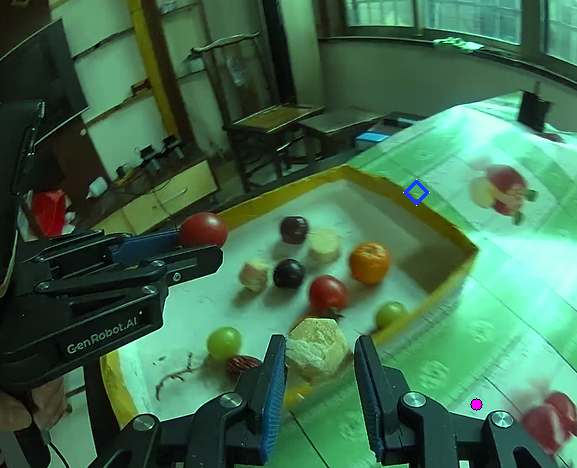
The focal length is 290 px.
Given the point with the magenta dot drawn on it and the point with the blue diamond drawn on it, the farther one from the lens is the point with the blue diamond drawn on it.
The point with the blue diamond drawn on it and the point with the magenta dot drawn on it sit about 237 millimetres from each other.
